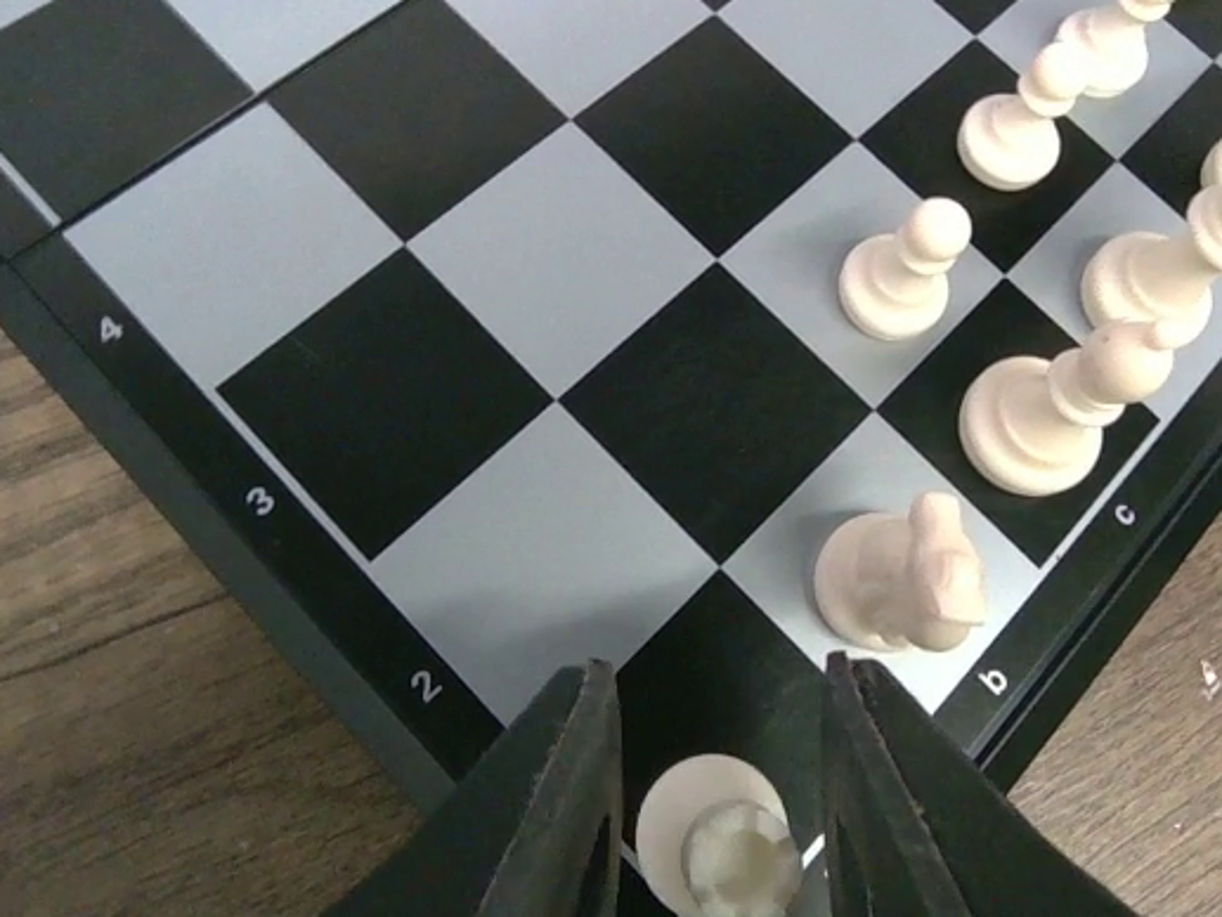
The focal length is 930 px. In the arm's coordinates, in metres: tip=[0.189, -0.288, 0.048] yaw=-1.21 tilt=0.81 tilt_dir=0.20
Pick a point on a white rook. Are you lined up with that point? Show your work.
White rook: at (719, 852)
Going straight down, the gripper lands at: (694, 721)
Gap right in the picture ≈ 0.000 m
Gap up in the picture ≈ -0.012 m
Picture right, in the arm's axes = (cos(yaw), sin(yaw)) = (cos(-1.21), sin(-1.21)) = (0.353, -0.936)
Picture up, in the arm's axes = (-sin(yaw), cos(yaw)) = (0.936, 0.353)
Move = gap right * picture right + gap up * picture up = 0.000 * (0.353, -0.936) + (-0.012) * (0.936, 0.353) = (-0.011, -0.004) m
Target = tip + move = (0.189, -0.288) + (-0.011, -0.004) = (0.178, -0.292) m
Length of the move = sqrt((-0.011)^2 + (-0.004)^2) = 0.012 m
Lined up (within 0.02 m)? 0.012 < 0.02, so yes
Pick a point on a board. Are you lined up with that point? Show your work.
Board: at (542, 161)
Going straight down, the gripper lands at: (694, 721)
Gap right in the picture ≈ -0.023 m
Gap up in the picture ≈ 0.079 m
Picture right, in the arm's axes = (cos(yaw), sin(yaw)) = (cos(-1.21), sin(-1.21)) = (0.353, -0.936)
Picture up, in the arm's axes = (-sin(yaw), cos(yaw)) = (0.936, 0.353)
Move = gap right * picture right + gap up * picture up = -0.023 * (0.353, -0.936) + 0.079 * (0.936, 0.353) = (0.066, 0.049) m
Target = tip + move = (0.189, -0.288) + (0.066, 0.049) = (0.255, -0.239) m
Length of the move = sqrt(0.066^2 + 0.049^2) = 0.082 m
Lined up (within 0.02 m)? 0.082 >= 0.02, so no
